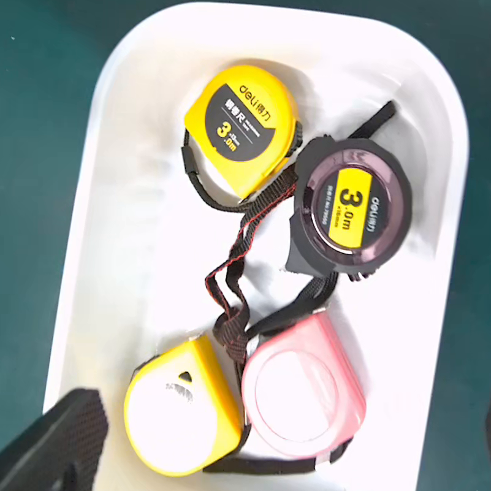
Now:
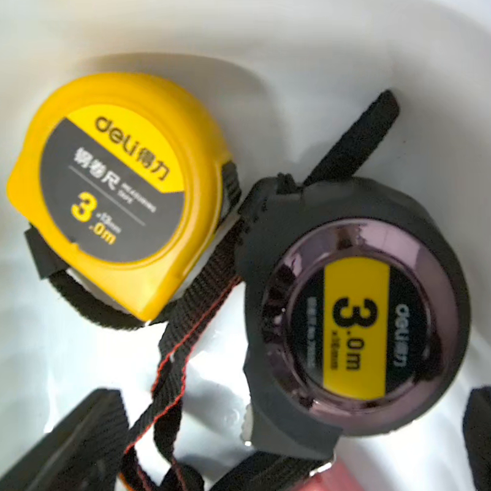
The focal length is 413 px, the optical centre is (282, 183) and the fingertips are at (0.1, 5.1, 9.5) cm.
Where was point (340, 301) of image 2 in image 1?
[344, 190]
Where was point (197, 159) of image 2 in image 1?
[285, 114]
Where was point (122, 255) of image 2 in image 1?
[237, 157]
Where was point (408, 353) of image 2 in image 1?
[375, 225]
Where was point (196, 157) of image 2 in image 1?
[285, 113]
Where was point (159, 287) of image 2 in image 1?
[252, 178]
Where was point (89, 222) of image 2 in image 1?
[224, 137]
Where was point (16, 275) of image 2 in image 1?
[168, 171]
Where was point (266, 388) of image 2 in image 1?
[299, 234]
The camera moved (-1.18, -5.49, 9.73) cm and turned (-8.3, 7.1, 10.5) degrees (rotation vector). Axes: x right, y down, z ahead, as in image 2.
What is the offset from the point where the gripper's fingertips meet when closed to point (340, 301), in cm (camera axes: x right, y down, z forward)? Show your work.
In image 1: (344, 190)
Lens distortion: small
Without the rotation = (344, 190) rotated by (8.3, -7.1, -10.5) degrees = (288, 124)
Disparity in y = 124 - 301 = -177 px
Pixels from centre = 124 - 183 = -59 px
Depth = (focal length × move down - pixels from centre × move ahead) / disparity = (413 × (-5.49) - (-59) × 9.73) / (-177) = (-2267.37 - (-574.07)) / (-177) = -1693.3 / (-177) = 9.6 cm
Right of the camera ≈ 1.3 cm
Down from the camera ≈ 2.6 cm
From the fingertips = (right, down, depth) - fingertips = (1.3, 2.6, 9.6) - (0.1, 5.1, 9.5) = (1.2, -2.5, 0.1) cm
Between the fingers? no
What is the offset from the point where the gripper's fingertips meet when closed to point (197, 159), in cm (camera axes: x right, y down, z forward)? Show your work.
In image 1: (285, 114)
Lens distortion: small, but non-square pixels can throw off triangulation
Depth ≈ 10.6 cm
Right of the camera = (x - centre x) × depth / focal length = (197 - 282) × 10.6 / 413 = -2.2 cm
Down from the camera = (y - centre y) × depth / focal length = (159 - 183) × 10.6 / 413 = -0.6 cm
From the fingertips = (right, down, depth) - fingertips = (-2.2, -0.6, 10.6) - (0.1, 5.1, 9.5) = (-2.3, -5.7, 1.1) cm
Between the fingers? no
